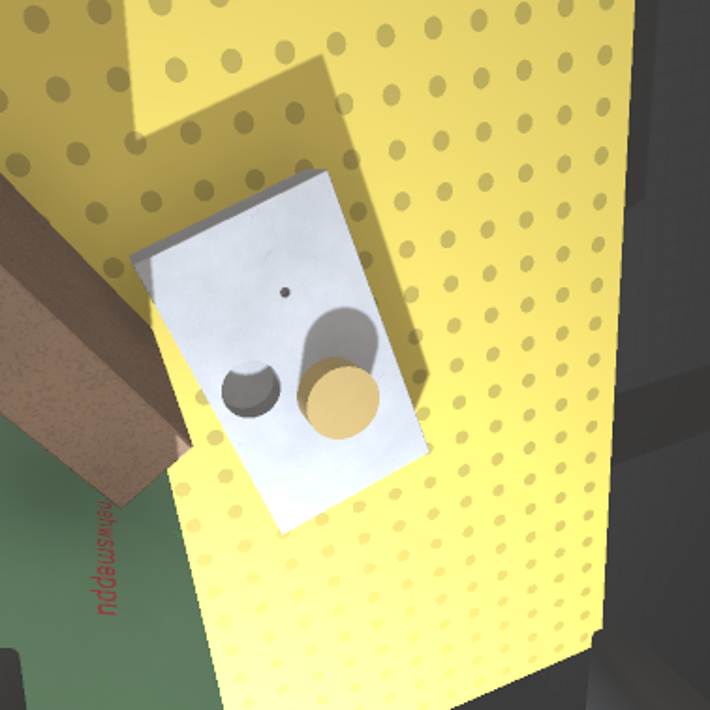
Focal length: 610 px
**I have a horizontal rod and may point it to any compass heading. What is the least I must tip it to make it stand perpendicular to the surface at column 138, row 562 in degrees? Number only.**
0

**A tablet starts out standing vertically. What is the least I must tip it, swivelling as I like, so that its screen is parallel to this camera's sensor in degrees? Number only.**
62

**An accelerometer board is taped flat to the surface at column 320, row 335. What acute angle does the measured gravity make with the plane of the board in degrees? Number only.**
90

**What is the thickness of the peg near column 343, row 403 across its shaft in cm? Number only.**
4.1

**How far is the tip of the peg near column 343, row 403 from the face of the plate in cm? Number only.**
1.8

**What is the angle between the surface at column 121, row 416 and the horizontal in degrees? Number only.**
0

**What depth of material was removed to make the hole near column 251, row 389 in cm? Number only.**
1.5

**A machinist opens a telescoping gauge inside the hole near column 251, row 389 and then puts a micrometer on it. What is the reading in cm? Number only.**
3.2

